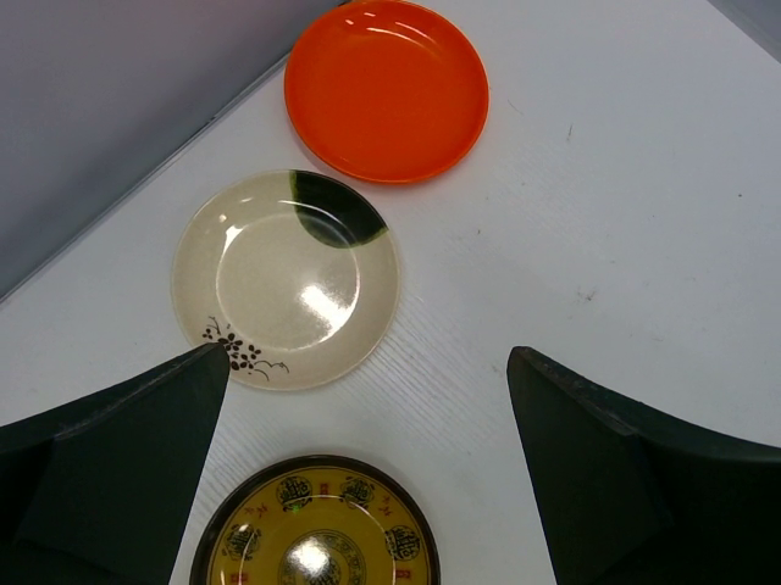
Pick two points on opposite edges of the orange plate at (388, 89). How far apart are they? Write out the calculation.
True span ~ 15.2 cm
Edges: (284, 92), (488, 92)
Span in the image = 488 - 284 = 204 px
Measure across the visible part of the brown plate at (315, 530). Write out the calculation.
True span ~ 13.1 cm
Edges: (211, 520), (424, 520)
Span in the image = 424 - 211 = 213 px
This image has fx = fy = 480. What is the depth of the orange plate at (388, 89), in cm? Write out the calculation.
Depth = focal length * true span / span in the image = 480 * 15.2 / 204 = 35.8 cm
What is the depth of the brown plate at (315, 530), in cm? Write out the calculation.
Depth = focal length * true span / span in the image = 480 * 13.1 / 213 = 29.5 cm
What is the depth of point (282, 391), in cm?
31.7
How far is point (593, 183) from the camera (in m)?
0.37
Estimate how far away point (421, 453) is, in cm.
31.9
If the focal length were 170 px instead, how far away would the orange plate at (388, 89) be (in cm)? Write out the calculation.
Depth = focal length * true span / span in the image = 170 * 15.2 / 204 = 12.7 cm
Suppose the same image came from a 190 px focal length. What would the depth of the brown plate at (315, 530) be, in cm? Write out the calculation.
Depth = focal length * true span / span in the image = 190 * 13.1 / 213 = 11.7 cm
